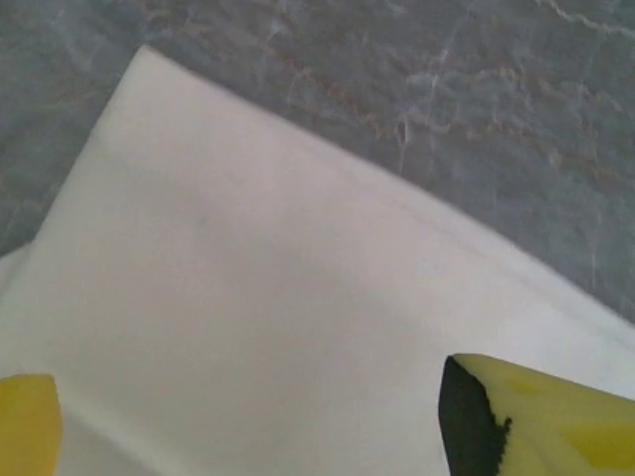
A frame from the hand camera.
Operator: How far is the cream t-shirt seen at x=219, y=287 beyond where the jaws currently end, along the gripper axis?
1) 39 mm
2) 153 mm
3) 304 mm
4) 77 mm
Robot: 1
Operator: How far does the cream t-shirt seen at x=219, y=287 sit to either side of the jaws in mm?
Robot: 6 mm left
